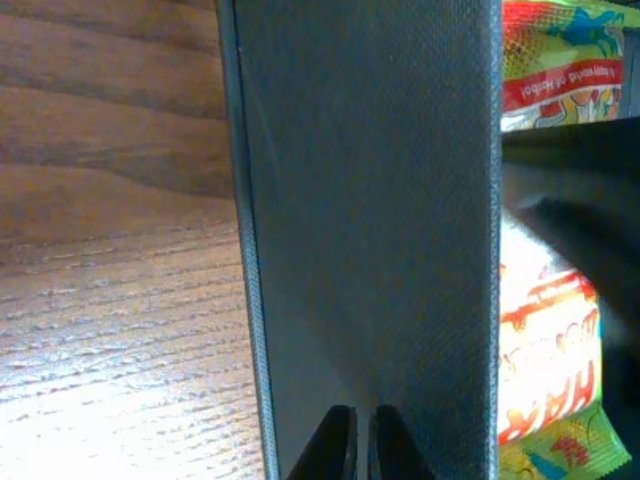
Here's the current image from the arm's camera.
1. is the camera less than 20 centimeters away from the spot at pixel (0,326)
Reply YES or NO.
YES.
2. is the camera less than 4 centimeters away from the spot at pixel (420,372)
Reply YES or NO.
NO.
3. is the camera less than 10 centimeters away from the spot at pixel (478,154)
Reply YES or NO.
YES.
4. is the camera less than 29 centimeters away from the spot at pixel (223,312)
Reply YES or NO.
YES.
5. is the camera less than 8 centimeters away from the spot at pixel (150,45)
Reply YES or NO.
NO.
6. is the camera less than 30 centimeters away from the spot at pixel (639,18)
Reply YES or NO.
YES.
